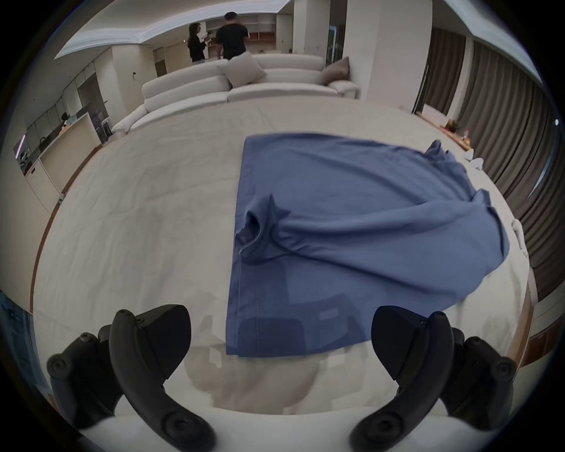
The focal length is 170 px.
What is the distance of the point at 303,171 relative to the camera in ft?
0.771

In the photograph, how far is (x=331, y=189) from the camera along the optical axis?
0.213 m

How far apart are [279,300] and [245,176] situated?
0.576ft

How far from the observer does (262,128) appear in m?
0.348

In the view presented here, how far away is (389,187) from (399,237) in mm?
92

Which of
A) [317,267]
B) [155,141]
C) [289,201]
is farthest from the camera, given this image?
[155,141]

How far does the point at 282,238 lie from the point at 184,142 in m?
0.361

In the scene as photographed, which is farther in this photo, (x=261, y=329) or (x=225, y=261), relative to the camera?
(x=225, y=261)

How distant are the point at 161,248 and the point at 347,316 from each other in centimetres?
21.4

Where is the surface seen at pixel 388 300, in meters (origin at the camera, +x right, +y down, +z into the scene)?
(0.103, 0.072, 0.131)

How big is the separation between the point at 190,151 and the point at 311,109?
0.406 meters

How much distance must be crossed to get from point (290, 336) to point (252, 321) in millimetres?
34

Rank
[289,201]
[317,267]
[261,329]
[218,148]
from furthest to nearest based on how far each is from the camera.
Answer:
[218,148], [289,201], [317,267], [261,329]

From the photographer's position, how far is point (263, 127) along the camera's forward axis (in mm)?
350

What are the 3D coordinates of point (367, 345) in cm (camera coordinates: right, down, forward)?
(7.7, 10.9, 11.5)

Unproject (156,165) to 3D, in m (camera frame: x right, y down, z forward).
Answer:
(-0.270, -0.131, 0.275)

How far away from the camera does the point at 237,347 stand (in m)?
0.114

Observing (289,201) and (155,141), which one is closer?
(289,201)

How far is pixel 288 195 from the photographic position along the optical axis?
20.4 centimetres

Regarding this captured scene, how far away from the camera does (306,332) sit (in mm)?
121

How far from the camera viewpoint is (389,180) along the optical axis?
230 millimetres

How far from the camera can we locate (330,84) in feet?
4.510

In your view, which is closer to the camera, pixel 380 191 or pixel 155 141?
pixel 380 191
